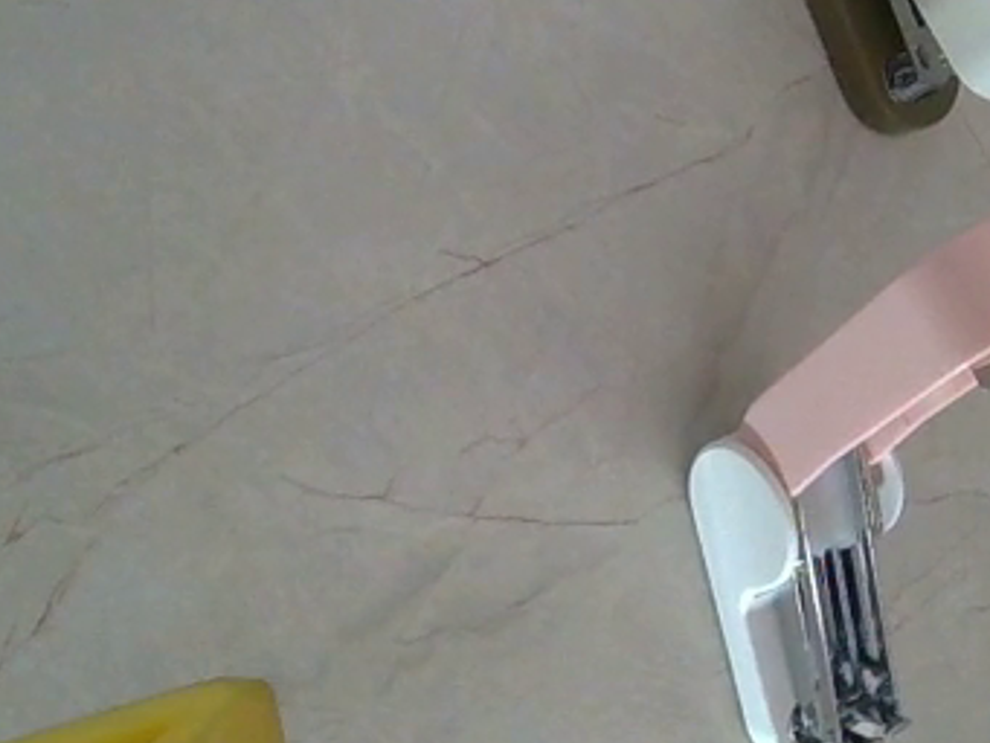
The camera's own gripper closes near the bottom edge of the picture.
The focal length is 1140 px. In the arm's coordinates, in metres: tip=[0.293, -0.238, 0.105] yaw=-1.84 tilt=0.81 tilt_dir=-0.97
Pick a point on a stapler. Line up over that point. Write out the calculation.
Stapler: pixel (843, 538)
Where the gripper would land: (307, 620)
Gap right in the image ~ 0.083 m
Gap up in the image ~ 0.010 m
Image right, in the arm's axes = (cos(yaw), sin(yaw)) = (cos(-1.84), sin(-1.84)) = (-0.266, -0.964)
Image up, in the arm's axes = (-sin(yaw), cos(yaw)) = (0.964, -0.266)
Move = gap right * image right + gap up * image up = 0.083 * (-0.266, -0.964) + 0.010 * (0.964, -0.266) = (-0.012, -0.083) m
New position = tip + move = (0.293, -0.238) + (-0.012, -0.083) = (0.281, -0.321) m
Length of the move = sqrt((-0.012)**2 + (-0.083)**2) = 0.084 m
Lined up before moving (within 0.02 m)? 0.084 >= 0.02, so no
